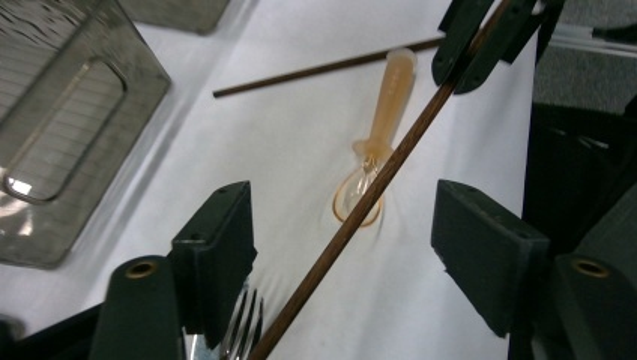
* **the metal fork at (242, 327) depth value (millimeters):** 173
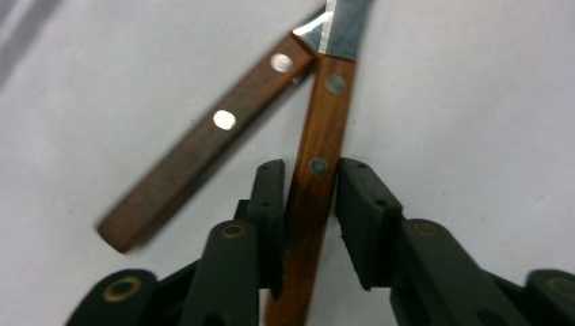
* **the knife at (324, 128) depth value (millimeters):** 90
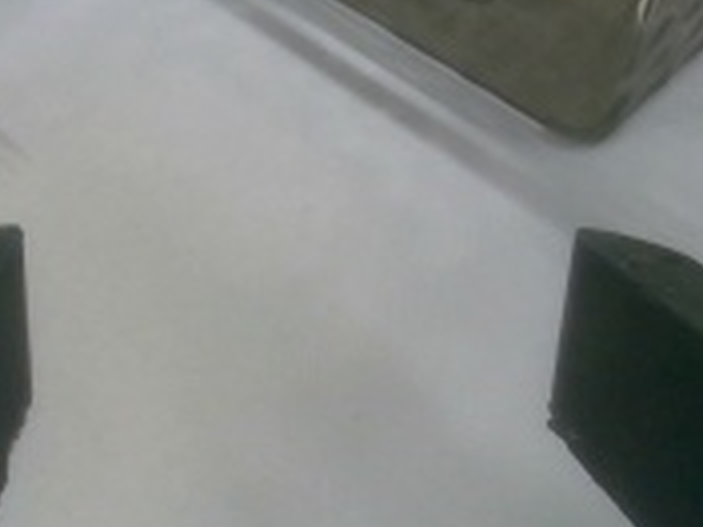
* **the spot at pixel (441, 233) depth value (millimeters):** 226
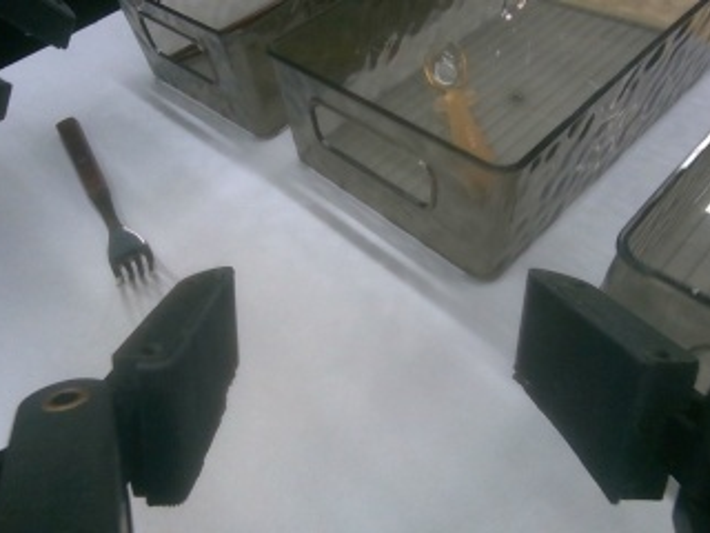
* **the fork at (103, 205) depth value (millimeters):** 303
